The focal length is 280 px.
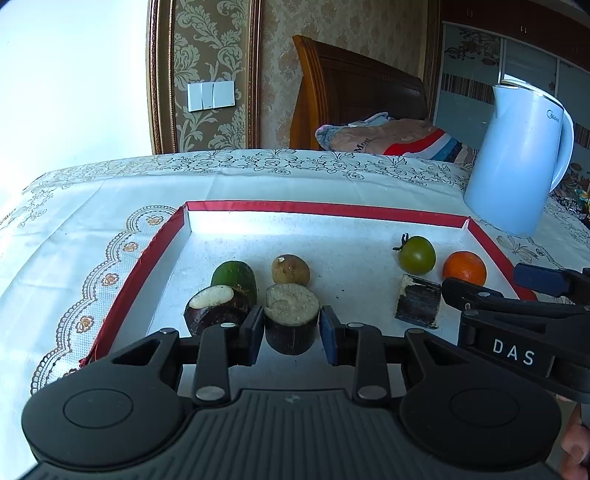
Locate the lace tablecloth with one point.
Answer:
(92, 222)

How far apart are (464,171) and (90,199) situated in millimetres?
758

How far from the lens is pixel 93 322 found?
0.17 meters

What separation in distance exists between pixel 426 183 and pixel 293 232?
0.31 meters

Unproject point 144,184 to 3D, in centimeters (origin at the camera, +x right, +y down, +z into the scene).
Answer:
(-22.8, -9.5, 37.6)

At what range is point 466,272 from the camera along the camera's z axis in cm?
20.0

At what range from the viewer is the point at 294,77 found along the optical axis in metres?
1.03

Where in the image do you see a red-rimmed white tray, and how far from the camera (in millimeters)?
(325,209), 268 millimeters

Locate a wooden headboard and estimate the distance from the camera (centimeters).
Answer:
(354, 89), 120.8 centimeters

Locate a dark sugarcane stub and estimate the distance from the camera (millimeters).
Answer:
(291, 318), 151 millimeters

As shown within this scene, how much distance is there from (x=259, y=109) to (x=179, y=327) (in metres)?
0.94

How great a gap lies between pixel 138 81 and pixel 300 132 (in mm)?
713

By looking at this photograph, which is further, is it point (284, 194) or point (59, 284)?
point (284, 194)

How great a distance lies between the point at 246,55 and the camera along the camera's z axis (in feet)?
2.52

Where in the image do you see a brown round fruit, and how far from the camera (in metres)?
(290, 270), 0.202 metres

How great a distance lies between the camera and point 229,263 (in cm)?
19.2

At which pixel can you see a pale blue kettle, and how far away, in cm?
(520,159), 28.4 cm

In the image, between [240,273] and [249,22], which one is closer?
[240,273]

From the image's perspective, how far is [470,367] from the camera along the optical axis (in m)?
0.06

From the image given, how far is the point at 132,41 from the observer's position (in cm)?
49.3

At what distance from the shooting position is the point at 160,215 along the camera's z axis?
30.2cm

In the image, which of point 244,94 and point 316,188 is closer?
point 316,188

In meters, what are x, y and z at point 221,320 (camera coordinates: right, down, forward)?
(-0.040, 0.042, 0.149)
